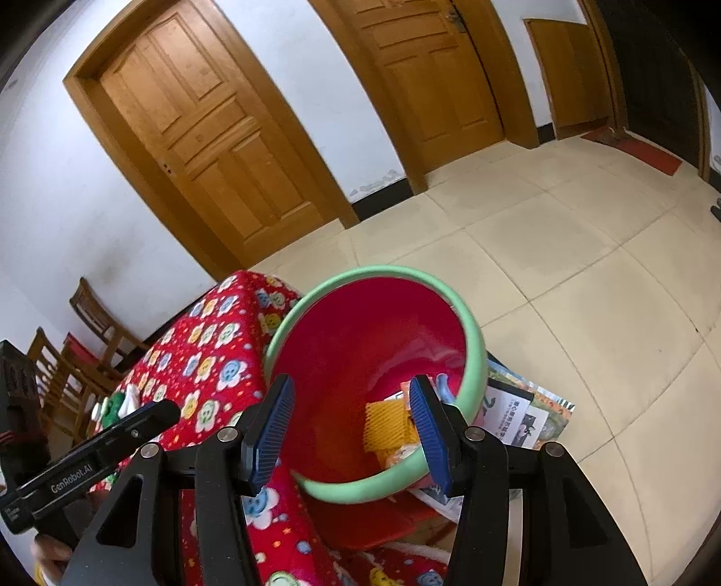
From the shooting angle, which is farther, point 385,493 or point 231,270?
point 231,270

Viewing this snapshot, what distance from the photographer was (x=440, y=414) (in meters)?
0.09

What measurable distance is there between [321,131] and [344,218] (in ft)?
1.68

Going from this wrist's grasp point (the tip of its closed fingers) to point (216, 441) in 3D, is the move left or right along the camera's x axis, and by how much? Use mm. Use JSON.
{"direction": "left", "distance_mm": 43}

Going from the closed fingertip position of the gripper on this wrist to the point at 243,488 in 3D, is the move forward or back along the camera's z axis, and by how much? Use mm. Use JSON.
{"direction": "back", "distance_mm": 66}

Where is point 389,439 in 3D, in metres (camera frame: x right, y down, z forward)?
(0.053, 0.201, 0.394)

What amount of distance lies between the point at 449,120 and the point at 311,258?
4.038 feet

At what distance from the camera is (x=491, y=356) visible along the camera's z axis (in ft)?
1.46

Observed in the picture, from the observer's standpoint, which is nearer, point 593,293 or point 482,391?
point 482,391

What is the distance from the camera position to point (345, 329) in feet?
1.20

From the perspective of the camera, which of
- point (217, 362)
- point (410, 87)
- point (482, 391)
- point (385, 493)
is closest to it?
point (385, 493)

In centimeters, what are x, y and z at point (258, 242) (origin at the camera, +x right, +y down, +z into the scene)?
(-63.4, -43.8, 174.0)

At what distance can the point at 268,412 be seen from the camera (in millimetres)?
88

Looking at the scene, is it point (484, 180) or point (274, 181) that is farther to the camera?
point (274, 181)

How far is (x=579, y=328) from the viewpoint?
2.001 ft

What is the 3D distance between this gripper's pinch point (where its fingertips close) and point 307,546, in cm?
12.2

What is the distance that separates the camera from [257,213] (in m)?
1.61

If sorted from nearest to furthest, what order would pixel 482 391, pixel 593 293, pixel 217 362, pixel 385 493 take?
pixel 385 493 < pixel 482 391 < pixel 217 362 < pixel 593 293

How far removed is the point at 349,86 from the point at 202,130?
0.86 m

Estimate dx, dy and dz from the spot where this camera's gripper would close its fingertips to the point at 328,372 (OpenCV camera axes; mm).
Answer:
(-38, 54, 259)

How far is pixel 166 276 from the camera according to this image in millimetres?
1547

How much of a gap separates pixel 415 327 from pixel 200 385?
277 millimetres

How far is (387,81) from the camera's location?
3.863 ft

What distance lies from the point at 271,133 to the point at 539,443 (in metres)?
1.69

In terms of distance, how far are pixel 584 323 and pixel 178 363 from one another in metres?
0.97

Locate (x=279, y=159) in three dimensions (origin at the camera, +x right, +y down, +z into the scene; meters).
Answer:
(-0.434, -0.857, 1.402)

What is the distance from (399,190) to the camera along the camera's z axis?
144.5cm
